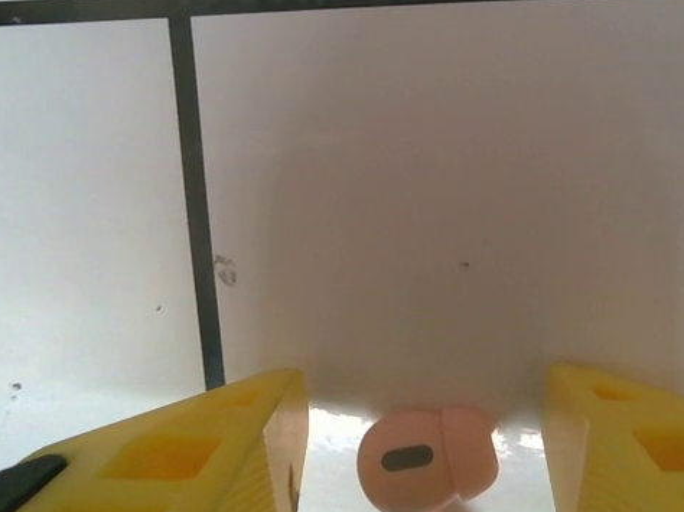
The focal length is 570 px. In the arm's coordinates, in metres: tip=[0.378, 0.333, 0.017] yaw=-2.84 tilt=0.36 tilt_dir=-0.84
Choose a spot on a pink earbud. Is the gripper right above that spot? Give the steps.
Pink earbud: pixel (423, 457)
Going straight down, the gripper lands at: (423, 396)
Offset right in the picture ≈ 0.001 m
Offset up in the picture ≈ -0.007 m
Picture right, in the arm's axes = (cos(yaw), sin(yaw)) = (cos(-2.84), sin(-2.84)) = (-0.955, -0.297)
Picture up, in the arm's axes = (-sin(yaw), cos(yaw)) = (0.297, -0.955)
Move = offset right × picture right + offset up × picture up = 0.001 × (-0.955, -0.297) + (-0.007) × (0.297, -0.955) = (-0.003, 0.006) m
Target = tip + move = (0.378, 0.333) + (-0.003, 0.006) = (0.375, 0.339) m
Distance to move = √((-0.003)² + 0.006²) = 0.007 m
Lined up (within 0.02 m)? 0.007 < 0.02, so yes
